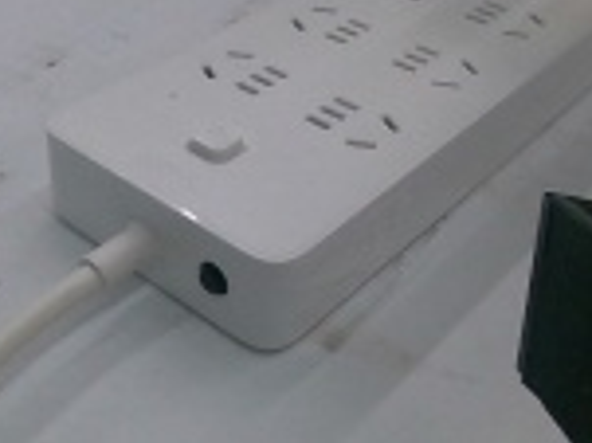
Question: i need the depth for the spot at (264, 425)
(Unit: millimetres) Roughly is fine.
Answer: 191

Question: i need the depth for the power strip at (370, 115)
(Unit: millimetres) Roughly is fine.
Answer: 239

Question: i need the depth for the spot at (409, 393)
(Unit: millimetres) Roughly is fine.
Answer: 202

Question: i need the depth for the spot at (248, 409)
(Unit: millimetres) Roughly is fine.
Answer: 194

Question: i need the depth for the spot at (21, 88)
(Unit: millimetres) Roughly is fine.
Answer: 293

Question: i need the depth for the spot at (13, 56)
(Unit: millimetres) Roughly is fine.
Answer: 310

